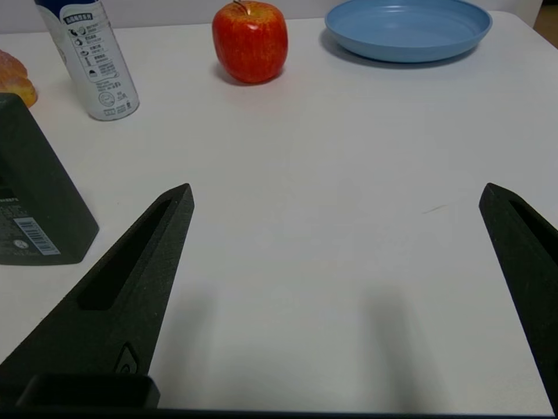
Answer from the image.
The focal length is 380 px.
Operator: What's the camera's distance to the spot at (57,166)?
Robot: Approximately 0.233 metres.
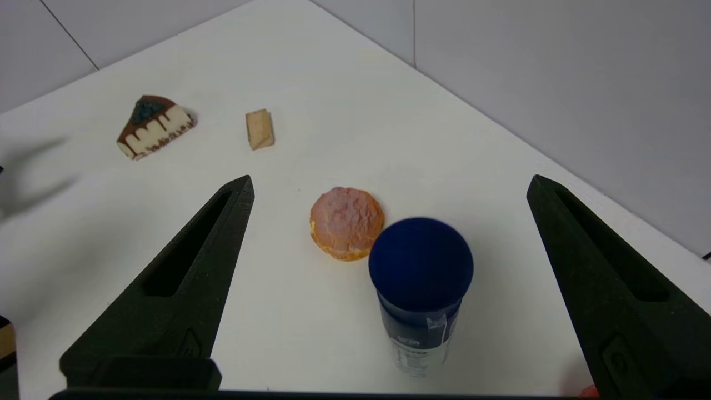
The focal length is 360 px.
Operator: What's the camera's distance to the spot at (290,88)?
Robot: Approximately 0.564 metres.
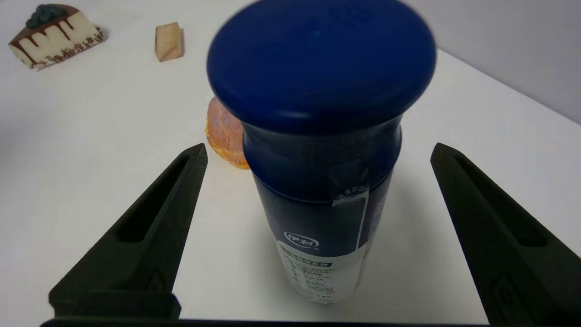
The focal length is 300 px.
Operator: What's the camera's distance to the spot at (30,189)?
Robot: Approximately 0.274 metres.
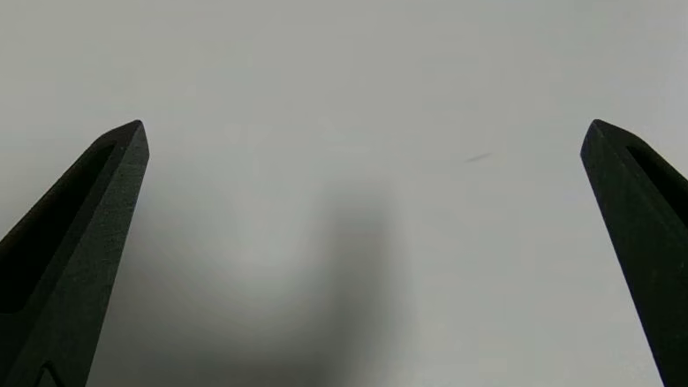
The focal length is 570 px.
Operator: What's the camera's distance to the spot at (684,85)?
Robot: Approximately 0.319 metres.
